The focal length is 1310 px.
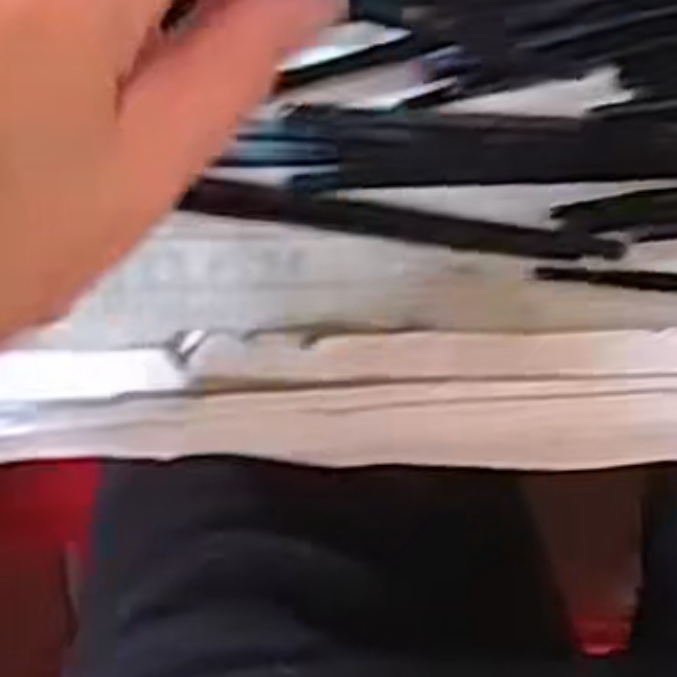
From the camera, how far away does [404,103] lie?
0.903 feet

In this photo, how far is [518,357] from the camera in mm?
262

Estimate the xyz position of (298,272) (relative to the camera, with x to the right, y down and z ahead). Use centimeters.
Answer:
(-0.8, -1.3, 27.2)

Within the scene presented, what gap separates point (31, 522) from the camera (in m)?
0.627

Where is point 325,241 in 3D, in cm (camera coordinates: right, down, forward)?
(-0.2, -2.0, 27.4)

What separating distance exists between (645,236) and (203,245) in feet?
0.299

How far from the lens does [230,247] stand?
27.5cm

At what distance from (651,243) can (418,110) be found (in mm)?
56

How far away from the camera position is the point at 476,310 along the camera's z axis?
266 mm

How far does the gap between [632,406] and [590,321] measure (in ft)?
0.063

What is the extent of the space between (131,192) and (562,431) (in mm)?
102

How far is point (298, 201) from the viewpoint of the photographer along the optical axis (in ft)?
0.904

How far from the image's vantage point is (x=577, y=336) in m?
0.261

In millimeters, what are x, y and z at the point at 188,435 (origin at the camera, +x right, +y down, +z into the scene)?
(-30, 20, 267)

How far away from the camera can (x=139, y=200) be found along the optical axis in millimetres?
205

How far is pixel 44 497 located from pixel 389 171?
1.319 ft

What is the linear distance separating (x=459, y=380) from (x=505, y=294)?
0.020 m

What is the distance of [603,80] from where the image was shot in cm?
27.0
